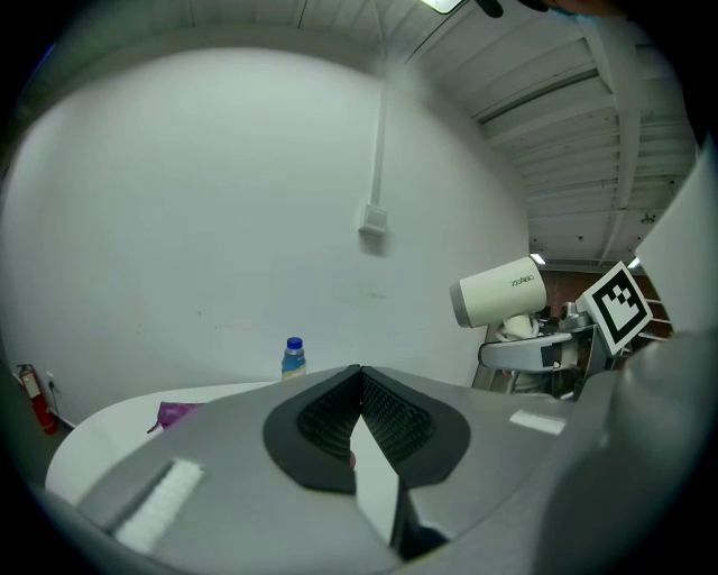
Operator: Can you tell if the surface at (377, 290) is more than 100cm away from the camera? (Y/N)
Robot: N
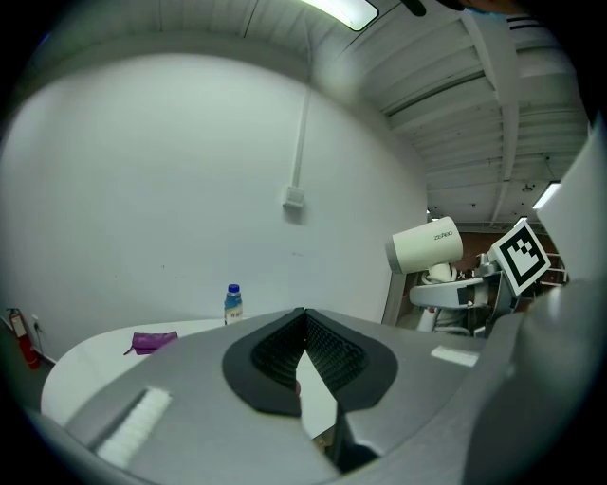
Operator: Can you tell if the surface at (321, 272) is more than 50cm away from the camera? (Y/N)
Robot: Y
